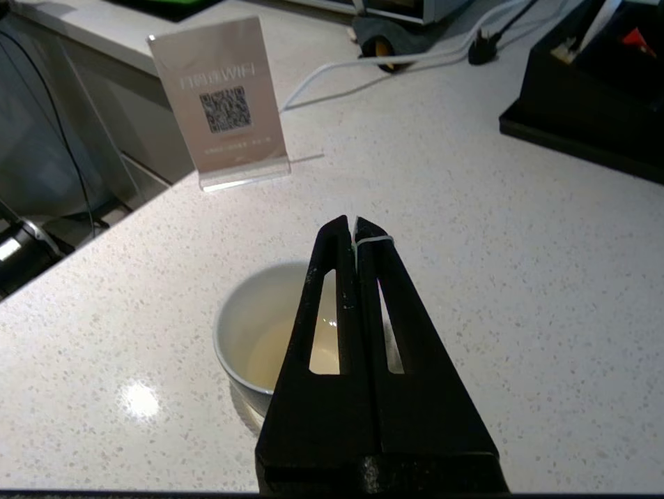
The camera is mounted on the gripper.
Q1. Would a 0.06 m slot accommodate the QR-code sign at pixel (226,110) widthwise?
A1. Yes.

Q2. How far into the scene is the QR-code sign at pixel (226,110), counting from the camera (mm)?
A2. 429

